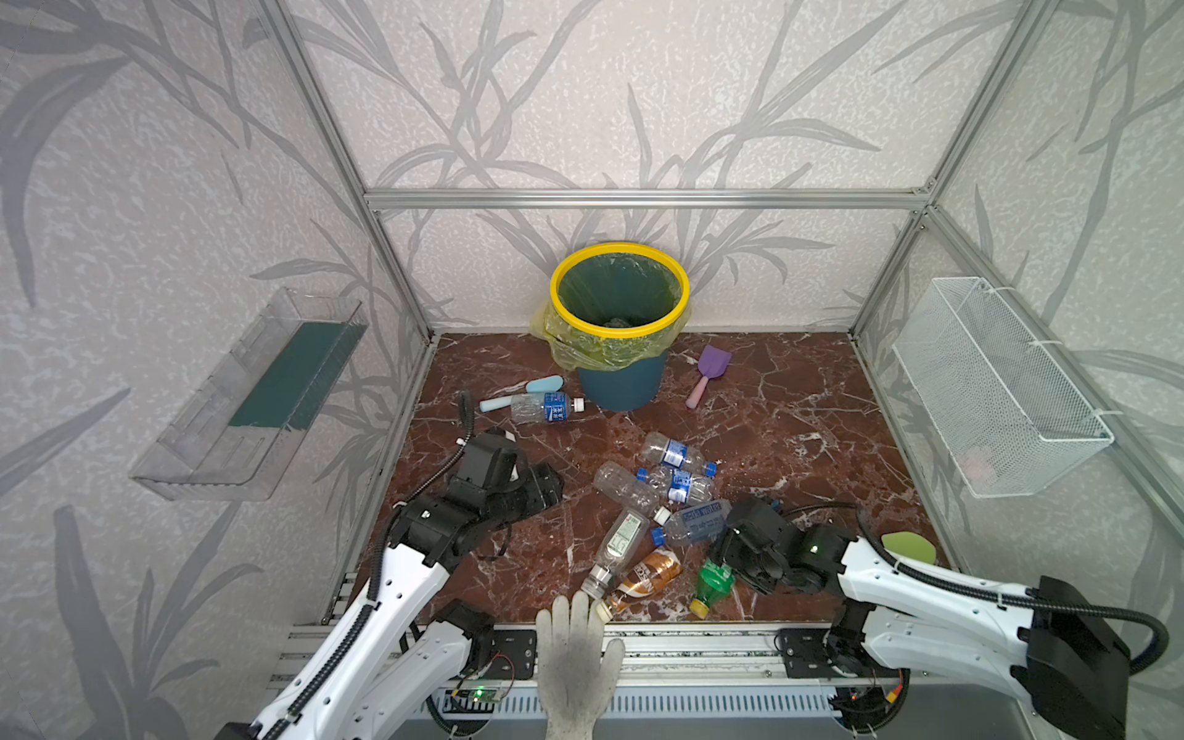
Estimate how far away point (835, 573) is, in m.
0.563
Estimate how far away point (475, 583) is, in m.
0.830
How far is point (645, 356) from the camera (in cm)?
85.8
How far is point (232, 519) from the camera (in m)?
0.670
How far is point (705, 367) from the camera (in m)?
1.160
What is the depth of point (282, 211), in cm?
76.6
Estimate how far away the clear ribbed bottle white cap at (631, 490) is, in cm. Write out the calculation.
Actual span: about 17.9 cm
Opposite edges: (592, 467), (670, 513)
Span in pixels = sqrt((670 - 592)^2 + (513 - 467)^2) = 91 px
Focal length: about 450 px
Depth = focal length * actual span / span in pixels = 450 * 17.9 / 91 = 88.5 cm
